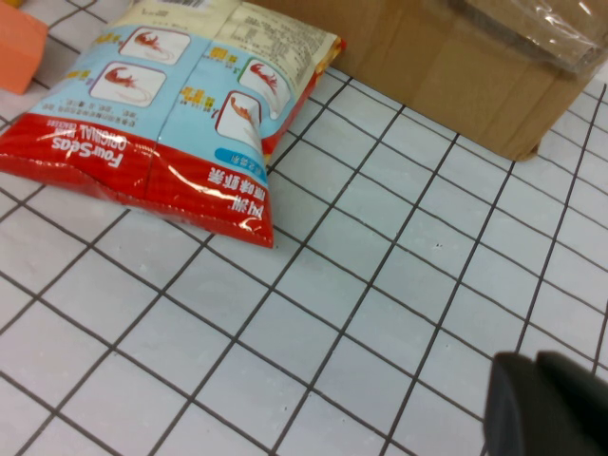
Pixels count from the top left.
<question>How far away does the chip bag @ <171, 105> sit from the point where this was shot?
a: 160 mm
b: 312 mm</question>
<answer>b</answer>
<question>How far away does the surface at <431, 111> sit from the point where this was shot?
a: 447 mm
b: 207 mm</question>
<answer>a</answer>
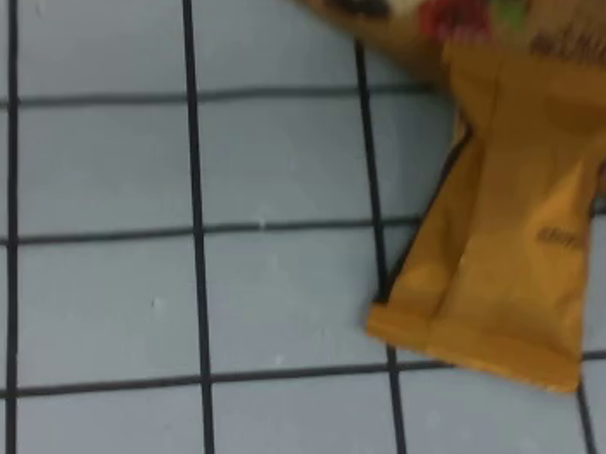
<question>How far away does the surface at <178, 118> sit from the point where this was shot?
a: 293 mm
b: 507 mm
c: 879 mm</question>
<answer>a</answer>
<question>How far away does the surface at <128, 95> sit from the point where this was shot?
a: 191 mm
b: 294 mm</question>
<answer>b</answer>
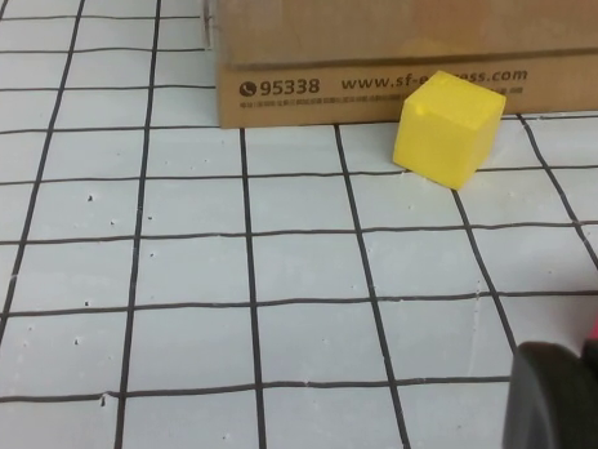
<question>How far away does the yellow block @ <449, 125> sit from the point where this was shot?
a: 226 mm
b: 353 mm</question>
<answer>b</answer>
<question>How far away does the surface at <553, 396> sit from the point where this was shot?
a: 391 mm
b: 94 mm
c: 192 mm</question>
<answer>b</answer>
